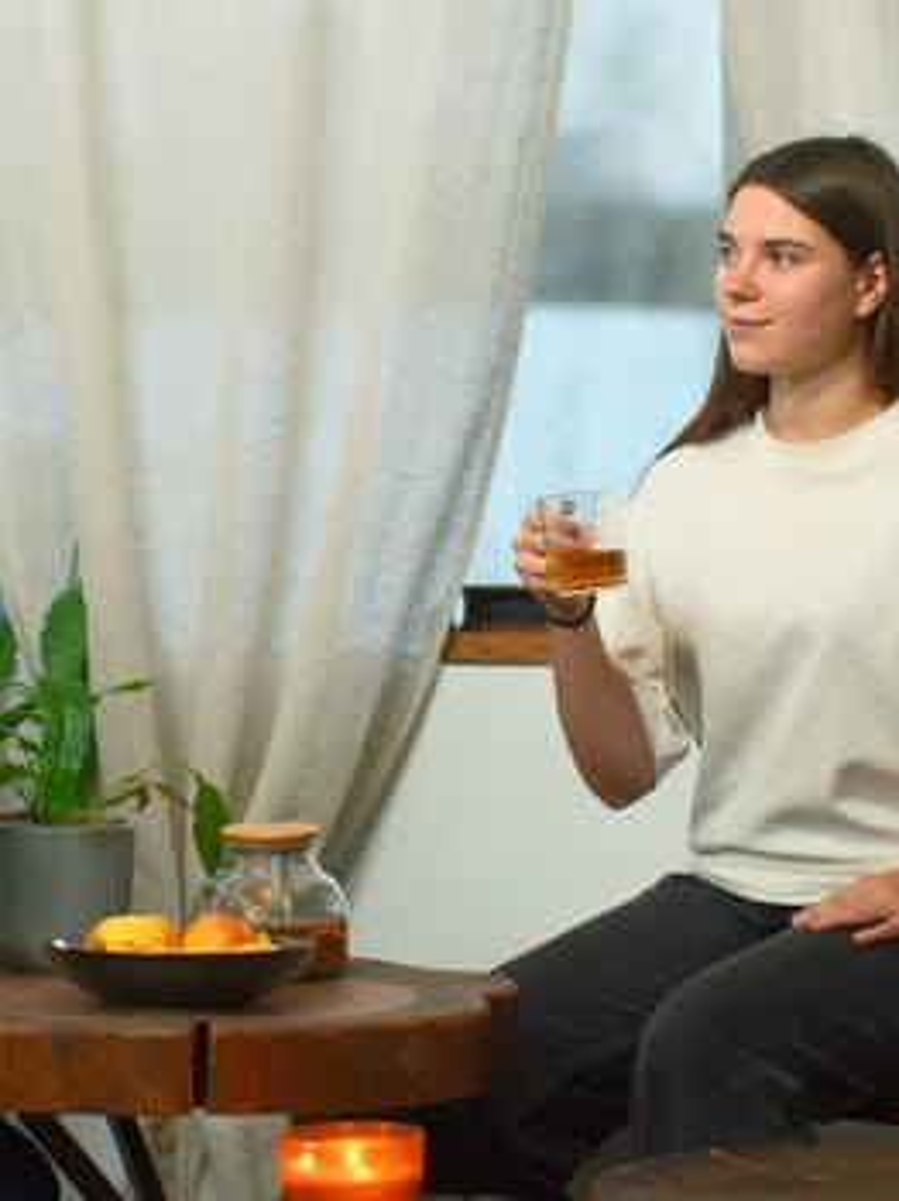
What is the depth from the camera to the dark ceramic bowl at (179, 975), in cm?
258.0
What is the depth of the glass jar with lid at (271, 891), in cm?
281.4
